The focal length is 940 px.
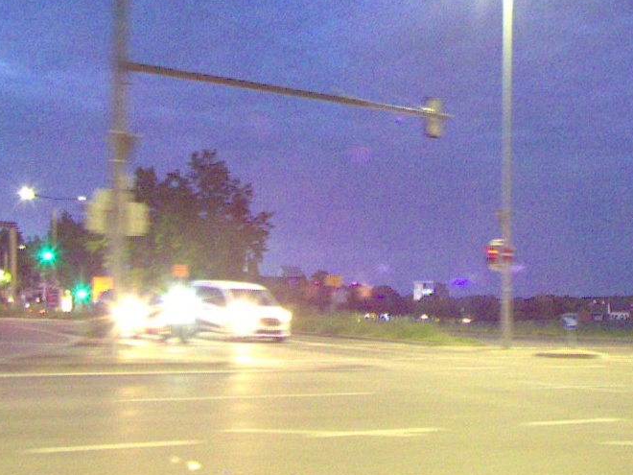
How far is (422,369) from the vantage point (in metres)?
18.6

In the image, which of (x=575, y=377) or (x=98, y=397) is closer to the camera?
(x=98, y=397)

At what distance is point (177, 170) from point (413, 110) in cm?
4381

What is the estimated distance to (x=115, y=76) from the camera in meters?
19.1

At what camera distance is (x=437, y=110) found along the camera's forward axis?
23543 mm

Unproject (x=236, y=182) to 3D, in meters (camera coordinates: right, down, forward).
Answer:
(-5.61, -3.64, 66.18)

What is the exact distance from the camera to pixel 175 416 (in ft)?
35.4

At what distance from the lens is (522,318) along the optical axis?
47.2m

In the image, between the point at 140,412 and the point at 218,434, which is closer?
the point at 218,434

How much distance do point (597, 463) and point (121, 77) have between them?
1336 cm

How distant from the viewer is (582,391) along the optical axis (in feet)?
50.3

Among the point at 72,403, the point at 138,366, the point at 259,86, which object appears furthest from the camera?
the point at 259,86

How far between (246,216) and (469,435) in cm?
5628

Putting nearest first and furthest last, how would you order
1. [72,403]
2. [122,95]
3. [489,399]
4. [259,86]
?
[72,403], [489,399], [122,95], [259,86]

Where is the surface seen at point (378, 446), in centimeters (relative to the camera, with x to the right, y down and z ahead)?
(60, 195, 903)

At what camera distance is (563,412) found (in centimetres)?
1247

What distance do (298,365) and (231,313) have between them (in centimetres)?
1057

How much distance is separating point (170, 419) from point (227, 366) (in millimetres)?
7490

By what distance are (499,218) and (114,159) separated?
1290cm

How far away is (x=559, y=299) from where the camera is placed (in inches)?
1020

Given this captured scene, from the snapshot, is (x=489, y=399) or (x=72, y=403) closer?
(x=72, y=403)

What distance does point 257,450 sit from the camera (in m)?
8.62

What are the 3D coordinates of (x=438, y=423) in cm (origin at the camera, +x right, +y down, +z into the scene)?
(144, 211, 1102)
